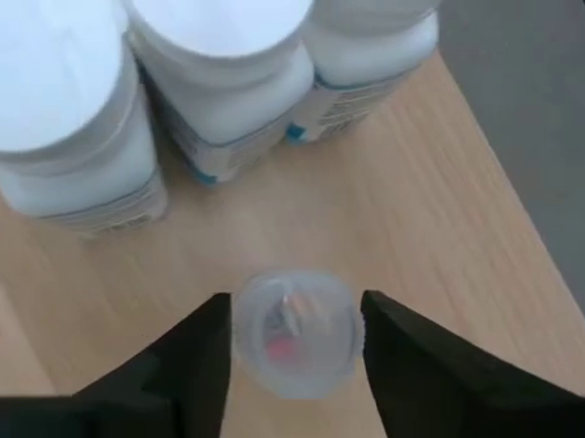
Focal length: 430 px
(1) Sideways move to line up with the white bottle @ [222, 54], please. Answer in inches.
Solution: Left by 0.7 inches.
(2) Where along the depth axis is the white bottle @ [222, 54], counting from the camera (inches)?
Solution: 3.3 inches.
(3) Compute the up-down displacement of the white bottle @ [222, 54] from the gripper's pointing axis in the end effector's frame. Answer in inches.
Solution: Up by 2.4 inches.
